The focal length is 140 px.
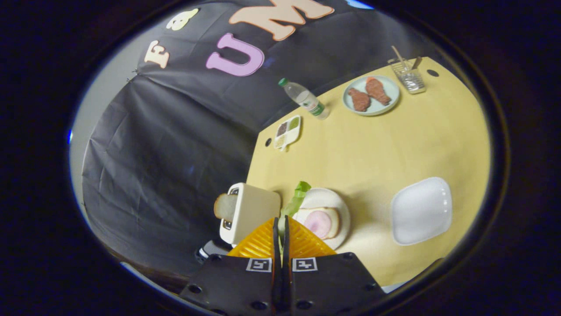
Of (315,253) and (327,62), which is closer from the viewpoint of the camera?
(315,253)

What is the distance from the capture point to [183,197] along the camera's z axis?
731 mm

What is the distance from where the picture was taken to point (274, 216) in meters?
0.452

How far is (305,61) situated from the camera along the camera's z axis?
508mm

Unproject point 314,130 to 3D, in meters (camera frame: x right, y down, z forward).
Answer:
(0.118, -0.150, 0.536)

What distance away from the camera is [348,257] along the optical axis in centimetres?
6.2

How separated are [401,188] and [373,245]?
6.13 inches

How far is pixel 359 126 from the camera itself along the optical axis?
15.23 inches

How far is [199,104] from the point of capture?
2.650 feet

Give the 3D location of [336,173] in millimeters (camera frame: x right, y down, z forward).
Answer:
(146, 30, 386)

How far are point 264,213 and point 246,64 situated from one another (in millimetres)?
789

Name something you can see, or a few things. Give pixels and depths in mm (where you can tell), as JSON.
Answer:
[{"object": "cream box-shaped toaster", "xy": [252, 210], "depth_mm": 404}, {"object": "square white tray", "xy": [421, 210]}, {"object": "round white plate", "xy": [336, 203], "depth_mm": 327}]

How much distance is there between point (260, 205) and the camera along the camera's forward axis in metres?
0.430

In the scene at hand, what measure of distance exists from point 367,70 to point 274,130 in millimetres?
645

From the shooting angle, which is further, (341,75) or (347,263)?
(341,75)

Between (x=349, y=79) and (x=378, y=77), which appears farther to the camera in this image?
(x=349, y=79)

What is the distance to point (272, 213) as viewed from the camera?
45.2 centimetres

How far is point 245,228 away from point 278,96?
773 mm
